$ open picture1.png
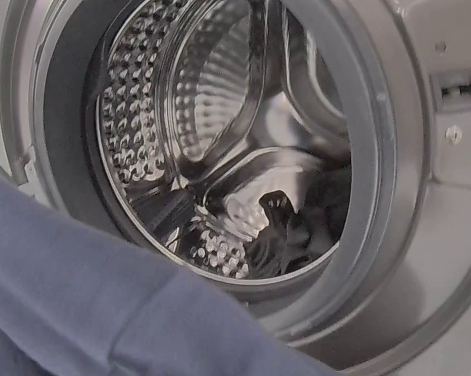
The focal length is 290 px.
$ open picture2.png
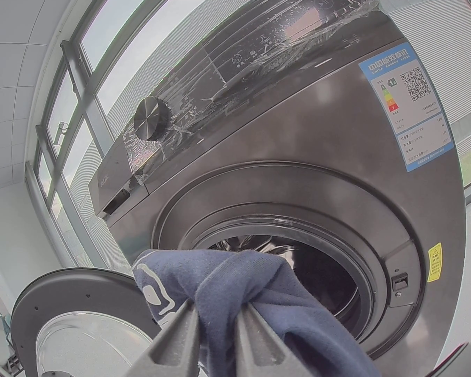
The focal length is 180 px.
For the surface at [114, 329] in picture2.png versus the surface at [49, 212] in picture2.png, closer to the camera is the surface at [114, 329] in picture2.png.
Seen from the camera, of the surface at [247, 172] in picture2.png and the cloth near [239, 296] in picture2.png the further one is the surface at [247, 172] in picture2.png.
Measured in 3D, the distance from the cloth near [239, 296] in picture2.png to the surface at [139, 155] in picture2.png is 10 inches.
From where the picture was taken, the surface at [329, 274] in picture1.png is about 7 inches away.
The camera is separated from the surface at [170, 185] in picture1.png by 24 inches.
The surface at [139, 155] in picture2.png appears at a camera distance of 10 inches.
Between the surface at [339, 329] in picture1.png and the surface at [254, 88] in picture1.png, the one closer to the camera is the surface at [339, 329] in picture1.png.
